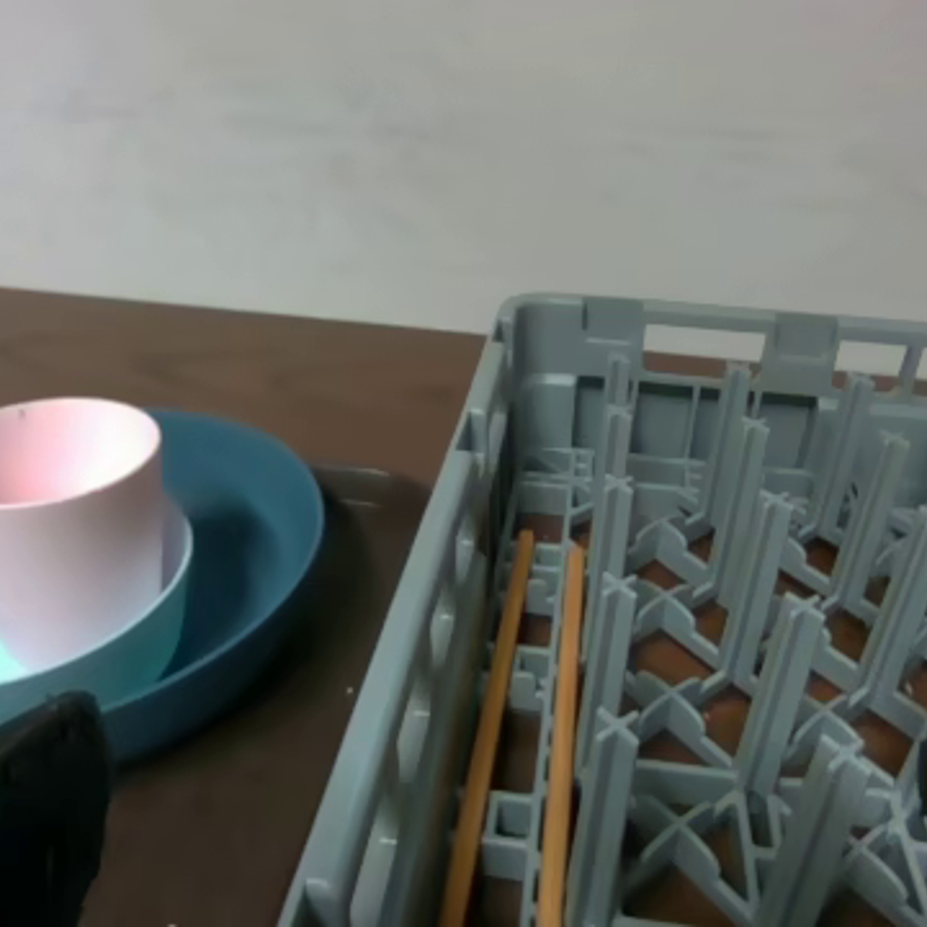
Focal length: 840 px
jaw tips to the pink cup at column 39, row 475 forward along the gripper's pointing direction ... 20.6 cm
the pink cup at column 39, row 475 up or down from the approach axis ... down
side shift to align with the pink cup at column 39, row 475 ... left: 17.4 cm
